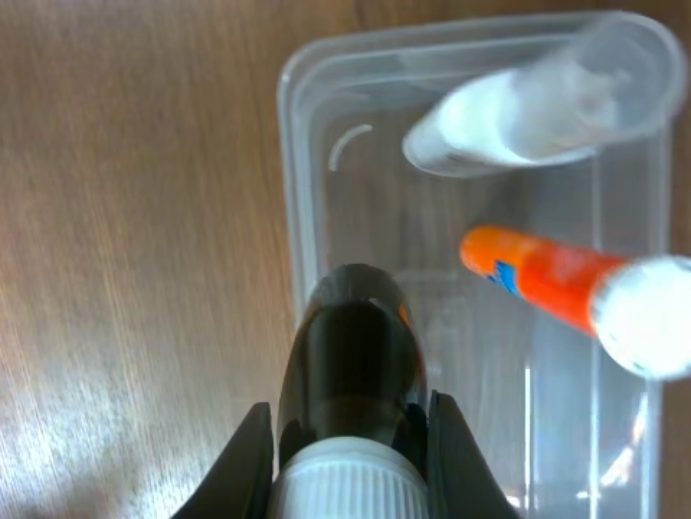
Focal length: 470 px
Operator: What's the depth to pixel [138, 248]?
A. 0.263 metres
B. 0.125 metres
Robot: A.
Operator: What's the depth to pixel [313, 234]?
A. 0.127 metres
B. 0.266 metres
Robot: B.
Operator: What's the depth to pixel [464, 88]?
A. 0.294 metres
B. 0.166 metres
Robot: B.
Operator: What's the depth to pixel [180, 146]?
A. 0.256 metres
B. 0.153 metres
Robot: A.
Operator: What's the depth to pixel [629, 313]?
A. 0.225 metres
B. 0.133 metres
Robot: B.
